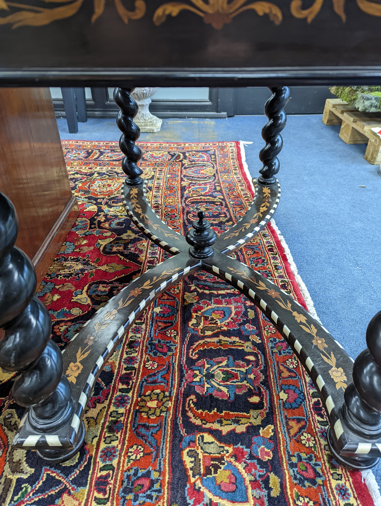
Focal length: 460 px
Question: how far the stone garden urn located at x=144, y=110 from the spiral turned leg located at x=128, y=135
A: 1.6m B: 2.3m
Answer: A

Question: how far is the surface at x=234, y=383 from the surface at x=84, y=245 in real life
A: 0.9m B: 1.5m
Answer: A

Question: I want to know how far the stone garden urn is from the camera.
A: 0.9m B: 6.6m C: 1.7m D: 3.4m
Answer: D

Question: Give me the direct distance from the surface at x=236, y=185 to the surface at x=180, y=358.
A: 1.3m B: 0.3m C: 0.2m D: 0.6m
Answer: A

